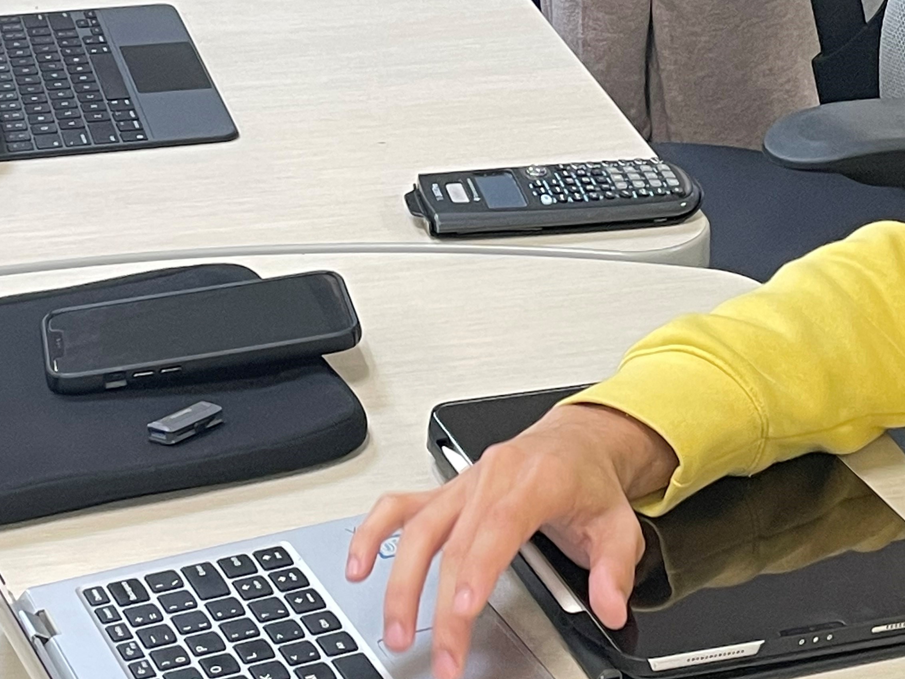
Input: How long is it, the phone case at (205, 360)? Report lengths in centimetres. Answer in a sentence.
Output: Lengthwise, the phone case at (205, 360) comes in at around 16.7 centimetres.
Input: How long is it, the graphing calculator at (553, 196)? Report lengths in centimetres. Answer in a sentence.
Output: Lengthwise, the graphing calculator at (553, 196) comes in at around 17.4 centimetres.
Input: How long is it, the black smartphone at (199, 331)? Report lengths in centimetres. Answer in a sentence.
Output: Lengthwise, the black smartphone at (199, 331) comes in at around 16.5 centimetres.
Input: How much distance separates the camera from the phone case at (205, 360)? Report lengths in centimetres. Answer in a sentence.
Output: Looking through the camera, the phone case at (205, 360) is about 152.0 centimetres away.
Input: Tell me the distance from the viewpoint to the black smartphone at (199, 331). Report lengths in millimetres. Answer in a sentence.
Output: Seen from the camera, the black smartphone at (199, 331) lies at a depth of 1538 millimetres.
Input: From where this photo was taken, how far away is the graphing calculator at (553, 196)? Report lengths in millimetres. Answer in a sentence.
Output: The distance from the camera to the graphing calculator at (553, 196) is 1725 millimetres.
